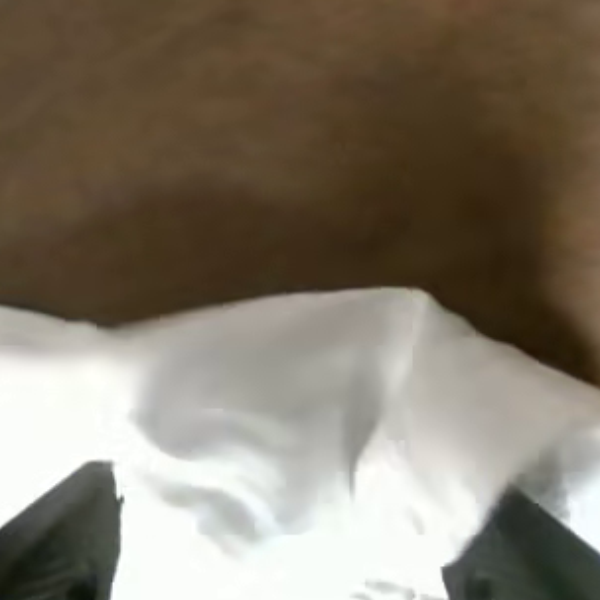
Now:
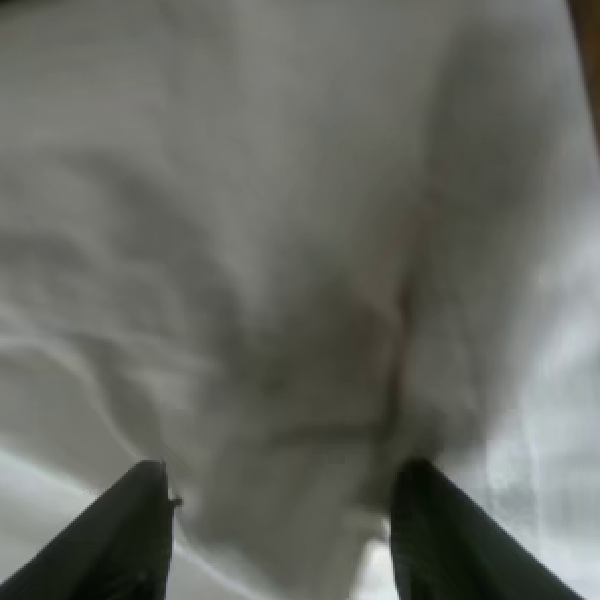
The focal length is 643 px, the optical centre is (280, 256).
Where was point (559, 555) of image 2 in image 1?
out of view
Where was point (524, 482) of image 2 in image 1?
out of view
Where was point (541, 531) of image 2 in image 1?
out of view
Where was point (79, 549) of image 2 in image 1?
on the gripper
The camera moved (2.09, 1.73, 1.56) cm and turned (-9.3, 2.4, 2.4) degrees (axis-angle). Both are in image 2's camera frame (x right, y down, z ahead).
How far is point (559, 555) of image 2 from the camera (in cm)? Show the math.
In image 1: out of view, so can't triangulate
Depth ≈ 9.3 cm
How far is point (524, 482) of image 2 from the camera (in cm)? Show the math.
In image 1: out of view, so can't triangulate
Depth ≈ 8.9 cm
